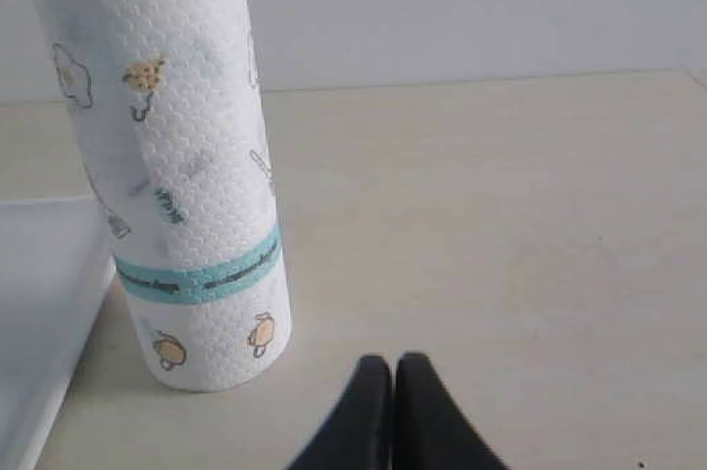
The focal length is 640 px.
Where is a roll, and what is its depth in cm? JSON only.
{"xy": [178, 165], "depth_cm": 26.9}
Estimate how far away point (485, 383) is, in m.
0.343
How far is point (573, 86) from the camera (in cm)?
66.8
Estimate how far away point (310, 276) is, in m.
0.422
